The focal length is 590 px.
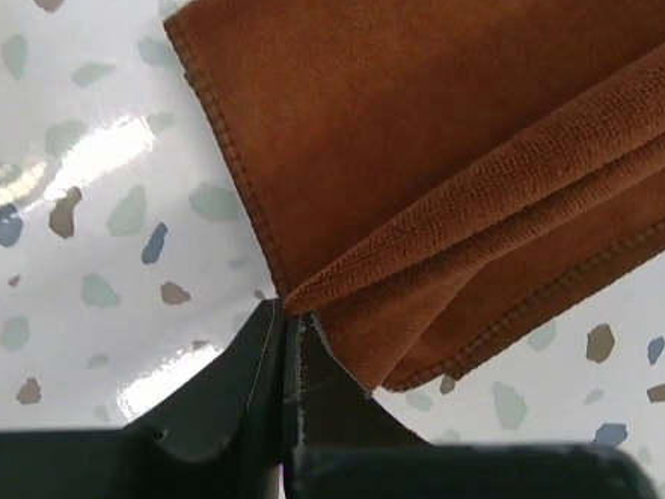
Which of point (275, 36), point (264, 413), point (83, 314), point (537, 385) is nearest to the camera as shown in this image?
point (264, 413)

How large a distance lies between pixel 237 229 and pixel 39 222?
71mm

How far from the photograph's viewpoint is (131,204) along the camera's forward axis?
212 millimetres

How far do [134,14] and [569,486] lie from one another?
209 mm

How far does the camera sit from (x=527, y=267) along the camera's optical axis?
219mm

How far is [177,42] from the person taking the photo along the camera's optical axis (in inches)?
7.75

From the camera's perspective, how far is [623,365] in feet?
0.798

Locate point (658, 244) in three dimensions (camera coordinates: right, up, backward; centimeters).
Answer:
(12.4, 0.2, -22.6)

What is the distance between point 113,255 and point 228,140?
0.201 feet

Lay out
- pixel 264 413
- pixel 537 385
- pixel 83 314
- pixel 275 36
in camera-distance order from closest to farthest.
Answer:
pixel 264 413 → pixel 275 36 → pixel 83 314 → pixel 537 385

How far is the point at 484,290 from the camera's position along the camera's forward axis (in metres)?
0.217

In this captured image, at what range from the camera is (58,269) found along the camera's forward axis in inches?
8.40

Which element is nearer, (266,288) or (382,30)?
(382,30)

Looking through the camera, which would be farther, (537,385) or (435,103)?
(537,385)

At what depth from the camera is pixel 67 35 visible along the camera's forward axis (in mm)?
198

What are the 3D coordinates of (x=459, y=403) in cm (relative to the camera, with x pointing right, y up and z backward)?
(5.0, -6.1, -23.9)

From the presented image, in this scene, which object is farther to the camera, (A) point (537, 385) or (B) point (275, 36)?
(A) point (537, 385)

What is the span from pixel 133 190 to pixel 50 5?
70 millimetres

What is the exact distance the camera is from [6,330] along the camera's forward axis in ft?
0.708

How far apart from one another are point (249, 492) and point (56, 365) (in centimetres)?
18.6

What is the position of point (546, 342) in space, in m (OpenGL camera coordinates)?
(0.085, -0.037, -0.238)

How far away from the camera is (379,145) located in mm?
204

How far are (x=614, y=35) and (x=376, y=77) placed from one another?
0.281 ft
